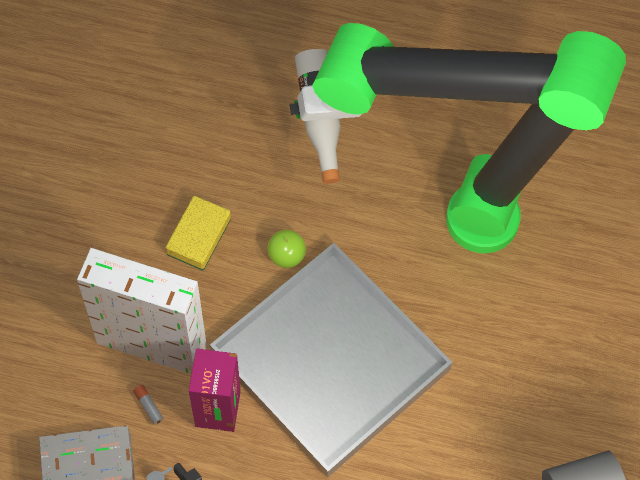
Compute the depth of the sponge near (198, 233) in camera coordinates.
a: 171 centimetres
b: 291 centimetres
b
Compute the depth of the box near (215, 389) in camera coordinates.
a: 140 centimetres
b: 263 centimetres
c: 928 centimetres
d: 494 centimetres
b
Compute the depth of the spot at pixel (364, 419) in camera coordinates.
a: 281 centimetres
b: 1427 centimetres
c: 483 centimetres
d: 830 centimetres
a
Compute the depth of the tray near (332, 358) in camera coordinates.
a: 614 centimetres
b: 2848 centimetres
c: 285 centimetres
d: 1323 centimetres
c
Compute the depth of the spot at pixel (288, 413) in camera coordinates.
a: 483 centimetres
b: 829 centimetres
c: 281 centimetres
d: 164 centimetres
c
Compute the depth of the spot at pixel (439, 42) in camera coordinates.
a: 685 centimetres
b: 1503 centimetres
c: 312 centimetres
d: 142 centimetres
c
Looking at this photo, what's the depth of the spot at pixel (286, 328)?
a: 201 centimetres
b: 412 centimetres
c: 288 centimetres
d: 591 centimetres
c
